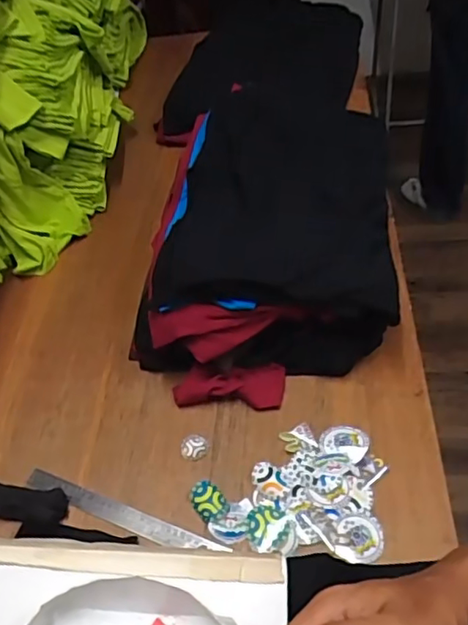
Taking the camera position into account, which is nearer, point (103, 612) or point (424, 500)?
point (103, 612)

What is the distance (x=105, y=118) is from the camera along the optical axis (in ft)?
3.88

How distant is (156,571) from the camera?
21.15 inches

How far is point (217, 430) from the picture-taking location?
0.82 m

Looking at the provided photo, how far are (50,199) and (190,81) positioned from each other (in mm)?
361

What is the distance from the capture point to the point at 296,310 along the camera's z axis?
81.1 cm

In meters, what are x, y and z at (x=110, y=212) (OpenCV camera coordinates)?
(-0.246, -0.195, 1.163)

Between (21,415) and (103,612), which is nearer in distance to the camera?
(103,612)

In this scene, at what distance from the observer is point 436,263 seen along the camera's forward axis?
2.06 meters

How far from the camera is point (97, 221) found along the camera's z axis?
1.14m

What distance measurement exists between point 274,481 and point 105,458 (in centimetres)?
24.4

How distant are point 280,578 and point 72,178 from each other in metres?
0.84

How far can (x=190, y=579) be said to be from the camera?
0.53 meters

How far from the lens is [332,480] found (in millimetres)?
754

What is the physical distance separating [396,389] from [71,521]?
1.597 ft

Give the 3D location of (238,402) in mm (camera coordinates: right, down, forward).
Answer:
(5, 131, 840)

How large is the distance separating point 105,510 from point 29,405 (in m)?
0.23

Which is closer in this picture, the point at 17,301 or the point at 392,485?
the point at 392,485

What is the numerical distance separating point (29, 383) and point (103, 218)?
0.38 meters

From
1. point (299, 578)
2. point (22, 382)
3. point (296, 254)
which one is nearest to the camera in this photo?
point (299, 578)

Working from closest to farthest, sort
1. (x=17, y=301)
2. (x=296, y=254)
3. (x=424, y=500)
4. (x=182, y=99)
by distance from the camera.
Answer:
(x=424, y=500), (x=296, y=254), (x=17, y=301), (x=182, y=99)

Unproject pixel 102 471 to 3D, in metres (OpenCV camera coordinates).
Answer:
(-0.185, 0.224, 0.803)

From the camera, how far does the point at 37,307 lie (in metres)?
1.00
